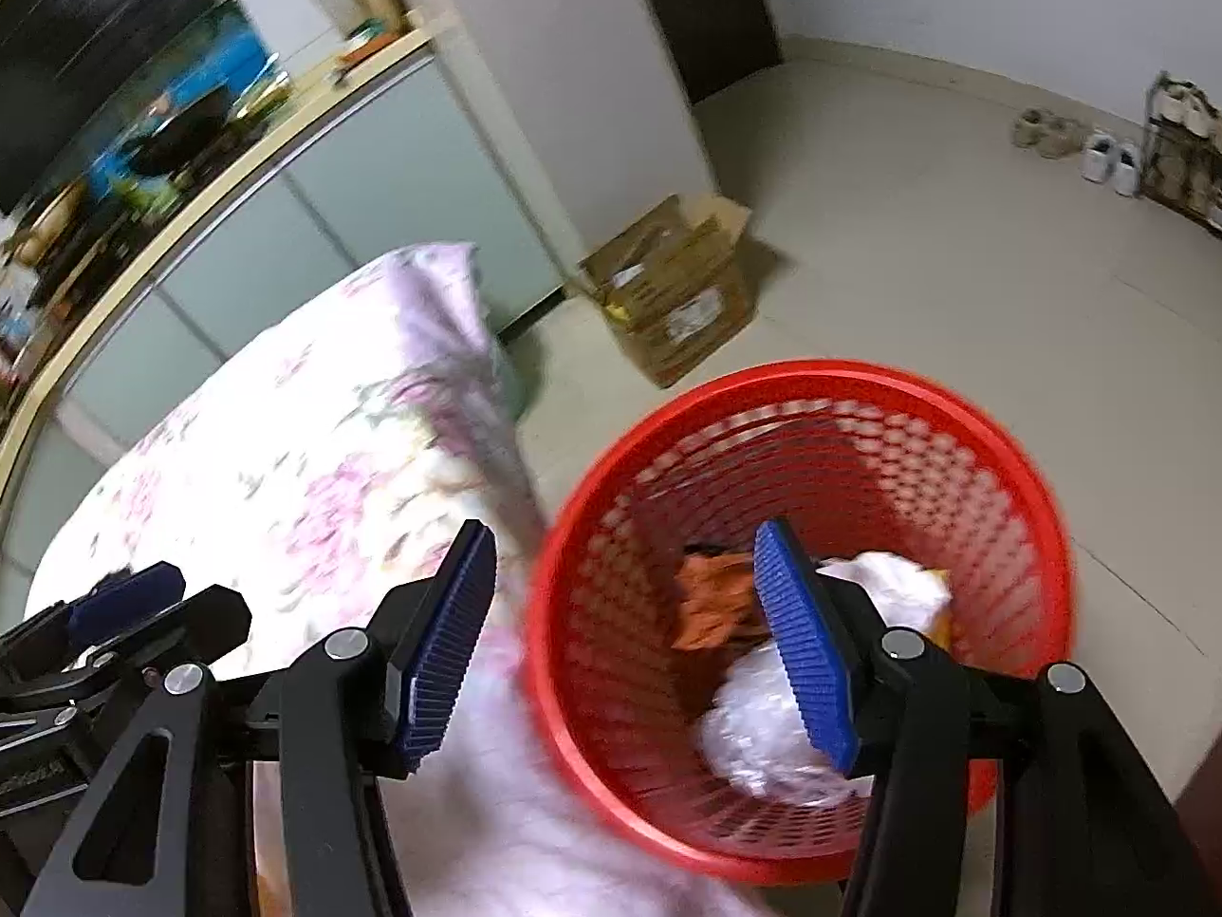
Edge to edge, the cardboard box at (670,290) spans 0.30 m.
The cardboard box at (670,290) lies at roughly 1.06 m from the camera.
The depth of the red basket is 0.26 m.
